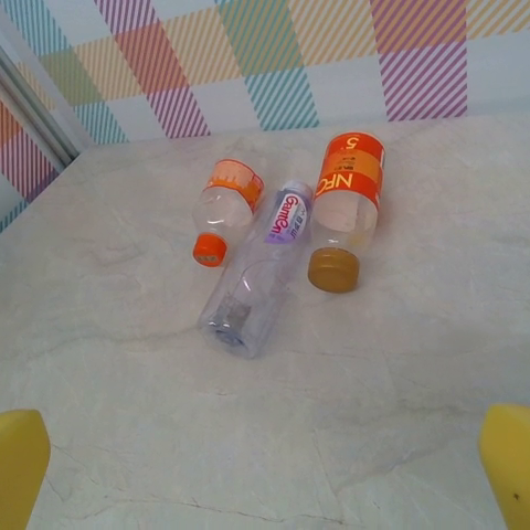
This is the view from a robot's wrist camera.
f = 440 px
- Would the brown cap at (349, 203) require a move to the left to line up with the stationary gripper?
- Yep.
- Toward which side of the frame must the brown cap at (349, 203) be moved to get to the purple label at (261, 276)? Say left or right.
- Left.
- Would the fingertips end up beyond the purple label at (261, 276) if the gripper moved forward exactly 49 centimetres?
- Yep.
